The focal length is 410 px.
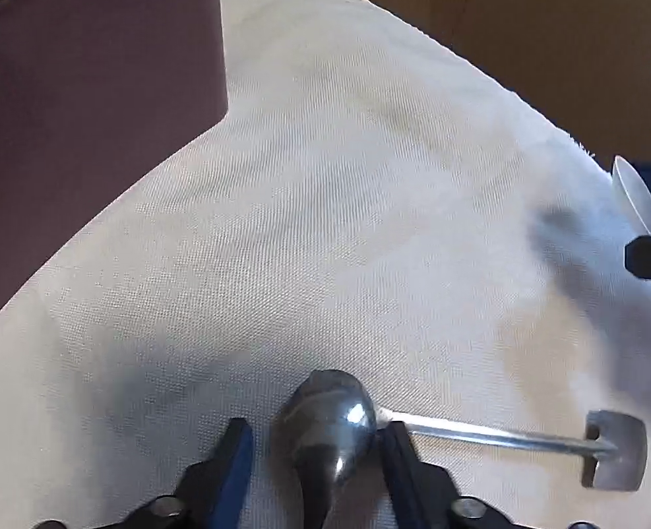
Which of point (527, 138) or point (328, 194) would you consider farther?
point (527, 138)

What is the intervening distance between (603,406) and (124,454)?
183mm

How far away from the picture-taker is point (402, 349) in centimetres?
13.7

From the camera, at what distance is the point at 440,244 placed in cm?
15.8

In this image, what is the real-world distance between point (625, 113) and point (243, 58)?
65.1 cm

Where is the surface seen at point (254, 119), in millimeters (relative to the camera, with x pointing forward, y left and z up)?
(183, 33, 70)

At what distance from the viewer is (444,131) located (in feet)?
0.599

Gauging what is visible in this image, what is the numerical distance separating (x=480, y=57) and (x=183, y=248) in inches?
29.44

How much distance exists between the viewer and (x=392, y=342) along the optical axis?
0.453ft

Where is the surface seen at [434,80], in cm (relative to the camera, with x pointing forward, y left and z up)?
(19.9, -5.8, 10.1)

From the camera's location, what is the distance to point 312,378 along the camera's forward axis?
0.127m

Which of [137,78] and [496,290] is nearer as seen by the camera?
[137,78]

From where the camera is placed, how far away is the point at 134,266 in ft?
0.474

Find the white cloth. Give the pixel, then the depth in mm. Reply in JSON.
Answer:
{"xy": [380, 205], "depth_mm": 164}

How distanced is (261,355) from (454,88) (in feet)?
0.557

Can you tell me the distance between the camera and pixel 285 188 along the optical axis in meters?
0.165

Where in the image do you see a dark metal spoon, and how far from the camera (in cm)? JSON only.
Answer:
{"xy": [330, 423], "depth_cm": 11.0}

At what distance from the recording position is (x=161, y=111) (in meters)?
0.148

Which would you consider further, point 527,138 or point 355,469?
point 527,138
